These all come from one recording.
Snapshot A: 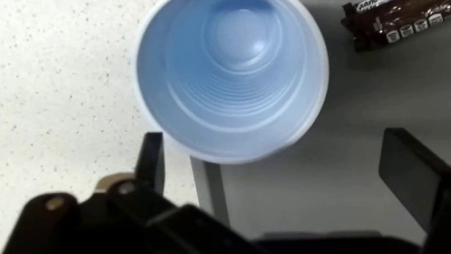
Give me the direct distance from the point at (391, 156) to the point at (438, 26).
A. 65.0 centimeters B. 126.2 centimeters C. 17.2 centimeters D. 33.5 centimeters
C. 17.2 centimeters

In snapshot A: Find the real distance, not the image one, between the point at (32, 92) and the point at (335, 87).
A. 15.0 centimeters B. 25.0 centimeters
B. 25.0 centimeters

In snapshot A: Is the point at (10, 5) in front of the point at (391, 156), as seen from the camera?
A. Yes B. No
B. No

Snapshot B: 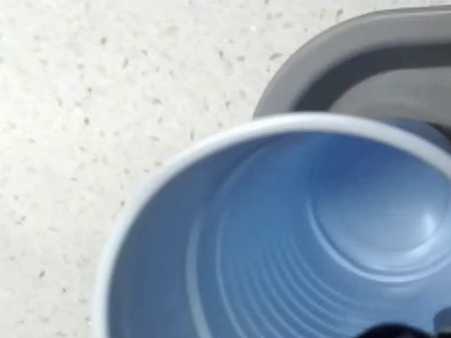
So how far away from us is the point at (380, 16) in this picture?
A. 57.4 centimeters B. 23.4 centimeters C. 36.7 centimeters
B. 23.4 centimeters

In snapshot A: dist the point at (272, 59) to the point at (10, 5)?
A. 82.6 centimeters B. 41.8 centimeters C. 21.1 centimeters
C. 21.1 centimeters

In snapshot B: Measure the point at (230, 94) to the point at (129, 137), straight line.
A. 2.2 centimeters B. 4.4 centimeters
B. 4.4 centimeters

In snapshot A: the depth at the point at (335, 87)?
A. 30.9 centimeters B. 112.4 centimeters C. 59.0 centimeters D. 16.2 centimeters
A. 30.9 centimeters

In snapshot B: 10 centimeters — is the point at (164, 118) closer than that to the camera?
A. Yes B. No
B. No

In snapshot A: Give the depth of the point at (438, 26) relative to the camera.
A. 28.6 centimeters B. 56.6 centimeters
A. 28.6 centimeters

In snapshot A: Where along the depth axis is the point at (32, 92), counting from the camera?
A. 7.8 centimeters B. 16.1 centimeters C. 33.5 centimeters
C. 33.5 centimeters

